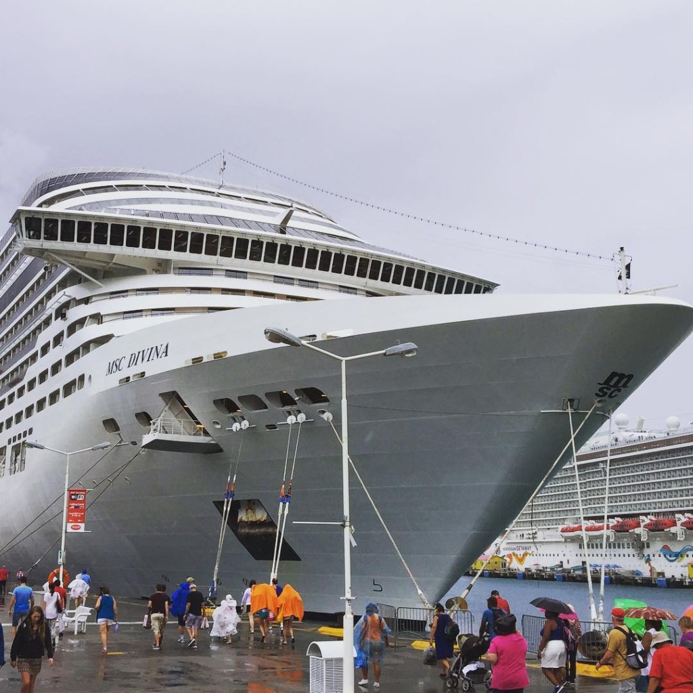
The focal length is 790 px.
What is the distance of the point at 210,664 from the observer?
12.8 m

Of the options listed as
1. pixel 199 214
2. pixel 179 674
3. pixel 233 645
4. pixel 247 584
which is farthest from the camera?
pixel 199 214

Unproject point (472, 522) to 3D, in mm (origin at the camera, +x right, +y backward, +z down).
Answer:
(2568, -16250, 3606)

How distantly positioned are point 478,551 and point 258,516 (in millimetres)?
5202

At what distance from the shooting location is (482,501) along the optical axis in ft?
52.8

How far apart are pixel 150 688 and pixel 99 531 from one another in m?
13.8

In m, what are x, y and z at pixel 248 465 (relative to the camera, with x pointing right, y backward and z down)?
(-2.26, -18.22, 2.74)

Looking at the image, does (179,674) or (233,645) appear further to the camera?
(233,645)

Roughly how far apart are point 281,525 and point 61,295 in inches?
478

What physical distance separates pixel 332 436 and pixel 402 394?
1911mm

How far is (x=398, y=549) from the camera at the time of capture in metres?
16.8

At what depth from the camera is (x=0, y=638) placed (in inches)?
326

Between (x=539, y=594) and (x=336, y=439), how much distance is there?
2637 inches

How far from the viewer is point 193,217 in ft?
76.9

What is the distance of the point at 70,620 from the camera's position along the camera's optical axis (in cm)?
1772

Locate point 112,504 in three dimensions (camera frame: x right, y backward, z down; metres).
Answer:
(-6.57, -22.25, 4.43)

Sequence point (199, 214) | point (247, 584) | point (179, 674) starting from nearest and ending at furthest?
point (179, 674), point (247, 584), point (199, 214)

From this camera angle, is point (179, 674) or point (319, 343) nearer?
point (179, 674)

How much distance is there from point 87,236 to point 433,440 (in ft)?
39.6

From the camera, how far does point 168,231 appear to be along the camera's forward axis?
72.2 ft

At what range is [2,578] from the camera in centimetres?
2697

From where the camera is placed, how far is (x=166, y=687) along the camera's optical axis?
1064 centimetres

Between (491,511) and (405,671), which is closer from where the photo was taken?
(405,671)
